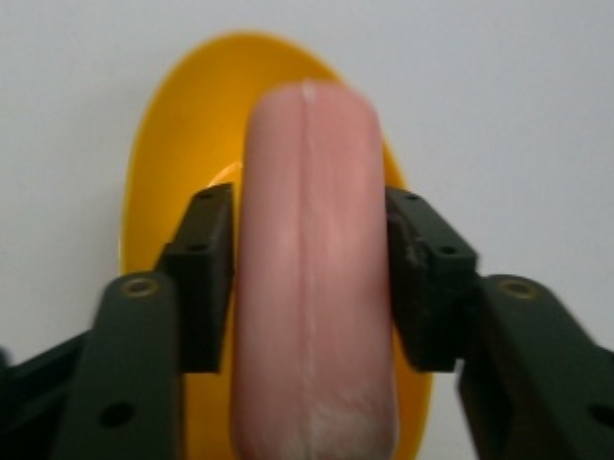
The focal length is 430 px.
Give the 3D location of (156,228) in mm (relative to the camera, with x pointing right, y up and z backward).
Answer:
(-40, 1, -110)

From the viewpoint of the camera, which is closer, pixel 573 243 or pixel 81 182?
pixel 81 182

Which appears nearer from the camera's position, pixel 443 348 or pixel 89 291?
pixel 443 348

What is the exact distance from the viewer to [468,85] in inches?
8.04

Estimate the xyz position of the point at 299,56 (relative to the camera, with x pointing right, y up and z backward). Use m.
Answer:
(-0.003, 0.051, -0.125)

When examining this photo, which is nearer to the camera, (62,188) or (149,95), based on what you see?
(62,188)

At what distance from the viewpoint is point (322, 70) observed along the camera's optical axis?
0.412 ft

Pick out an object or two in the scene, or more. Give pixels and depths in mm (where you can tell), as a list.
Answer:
- yellow oval dish (162, 162): 114 mm
- pink sausage (312, 291)
- pale grey mat (549, 113): 207 mm

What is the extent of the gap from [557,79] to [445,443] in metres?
0.176

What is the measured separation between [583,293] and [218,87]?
6.27 inches

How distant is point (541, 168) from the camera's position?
194 mm

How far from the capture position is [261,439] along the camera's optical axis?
6.9cm

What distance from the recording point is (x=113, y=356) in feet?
0.189

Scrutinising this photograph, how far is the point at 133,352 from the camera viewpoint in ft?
0.193

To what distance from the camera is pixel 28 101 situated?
0.160 metres

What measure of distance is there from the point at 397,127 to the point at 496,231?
0.060 meters

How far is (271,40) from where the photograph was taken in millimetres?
125

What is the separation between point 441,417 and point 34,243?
0.502ft
